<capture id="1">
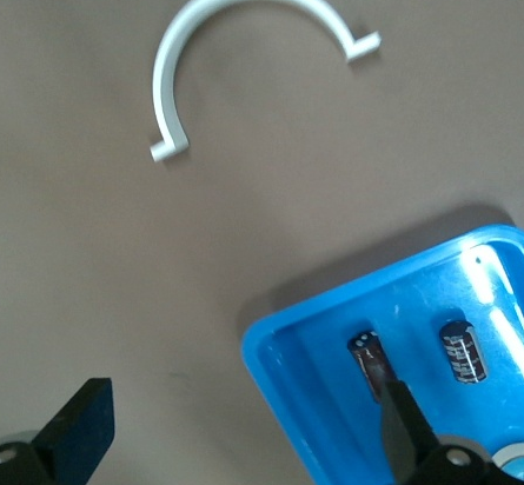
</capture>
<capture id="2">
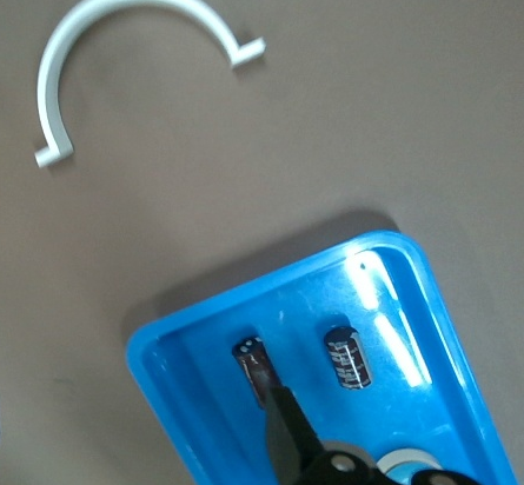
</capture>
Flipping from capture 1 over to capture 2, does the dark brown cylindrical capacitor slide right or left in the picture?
left
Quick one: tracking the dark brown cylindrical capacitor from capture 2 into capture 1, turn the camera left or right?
right
